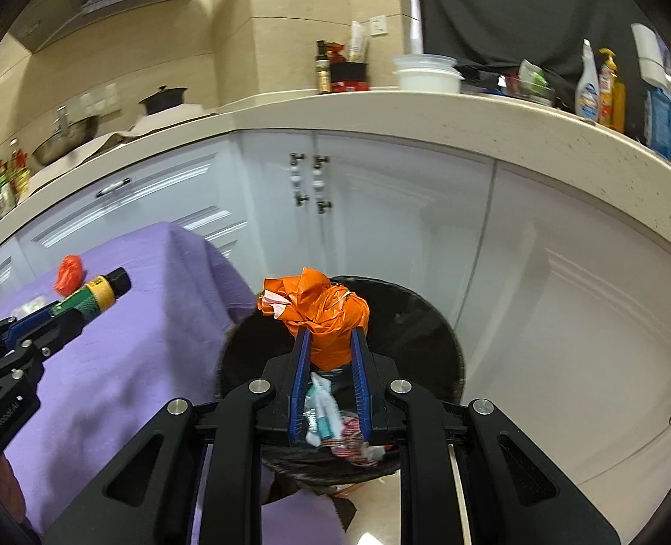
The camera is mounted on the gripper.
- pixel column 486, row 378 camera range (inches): 14.5
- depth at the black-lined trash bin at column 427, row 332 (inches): 12.2
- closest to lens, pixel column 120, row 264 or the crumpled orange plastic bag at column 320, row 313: crumpled orange plastic bag at column 320, row 313
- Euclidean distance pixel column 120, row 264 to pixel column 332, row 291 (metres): 0.377
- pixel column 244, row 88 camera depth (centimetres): 80.4
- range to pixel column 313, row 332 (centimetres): 11.8
